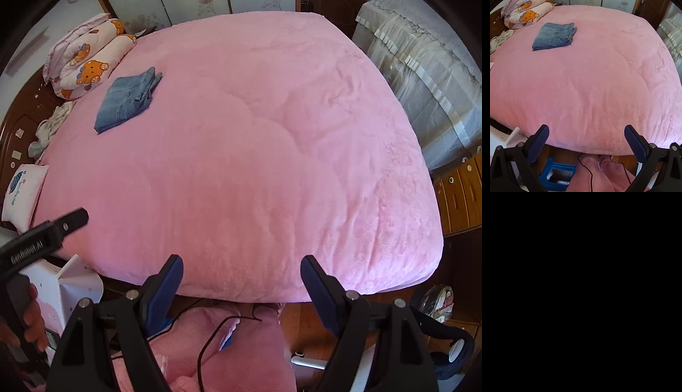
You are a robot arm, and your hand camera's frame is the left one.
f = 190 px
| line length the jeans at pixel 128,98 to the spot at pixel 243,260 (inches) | 26.6 |
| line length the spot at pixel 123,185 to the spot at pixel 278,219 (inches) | 15.3 |
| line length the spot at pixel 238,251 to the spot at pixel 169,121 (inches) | 15.3 |
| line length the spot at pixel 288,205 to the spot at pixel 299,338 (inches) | 28.0 |
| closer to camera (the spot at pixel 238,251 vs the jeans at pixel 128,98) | spot at pixel 238,251 |
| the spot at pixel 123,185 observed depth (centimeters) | 40.6 |
